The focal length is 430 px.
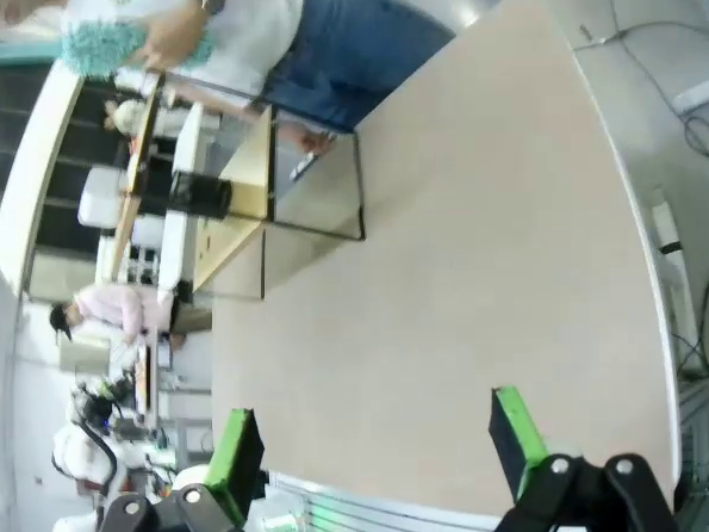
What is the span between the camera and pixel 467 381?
17.81 inches

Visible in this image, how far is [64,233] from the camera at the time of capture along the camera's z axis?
221.35 inches

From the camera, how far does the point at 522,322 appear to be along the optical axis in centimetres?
40.5

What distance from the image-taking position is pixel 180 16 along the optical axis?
0.613 meters

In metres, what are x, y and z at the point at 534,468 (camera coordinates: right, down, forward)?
(0.049, 0.055, 0.102)

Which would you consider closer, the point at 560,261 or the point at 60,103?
the point at 560,261

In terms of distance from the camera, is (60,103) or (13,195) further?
(60,103)

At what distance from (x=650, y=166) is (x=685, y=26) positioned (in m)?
0.498

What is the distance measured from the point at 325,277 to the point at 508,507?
1.562 ft

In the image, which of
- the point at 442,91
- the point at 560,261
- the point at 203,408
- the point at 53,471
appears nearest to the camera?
the point at 560,261

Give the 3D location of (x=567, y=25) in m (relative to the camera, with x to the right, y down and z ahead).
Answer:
(0.790, -0.902, 1.294)

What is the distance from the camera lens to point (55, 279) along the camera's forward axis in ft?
17.875

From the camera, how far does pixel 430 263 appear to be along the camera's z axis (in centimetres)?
53.1

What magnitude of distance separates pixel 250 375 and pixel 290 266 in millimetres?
301

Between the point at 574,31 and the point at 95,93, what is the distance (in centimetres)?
734.5

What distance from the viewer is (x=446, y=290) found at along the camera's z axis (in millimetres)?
502

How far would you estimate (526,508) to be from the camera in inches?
3.47

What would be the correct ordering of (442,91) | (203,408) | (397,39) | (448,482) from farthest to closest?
(203,408) > (397,39) > (442,91) > (448,482)

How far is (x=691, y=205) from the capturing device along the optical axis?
0.953m

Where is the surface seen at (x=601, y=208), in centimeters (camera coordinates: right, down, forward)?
(22.4, -5.4, 34.6)

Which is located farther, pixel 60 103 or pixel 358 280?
pixel 60 103

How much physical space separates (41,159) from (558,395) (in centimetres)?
720.4

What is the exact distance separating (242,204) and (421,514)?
600 mm
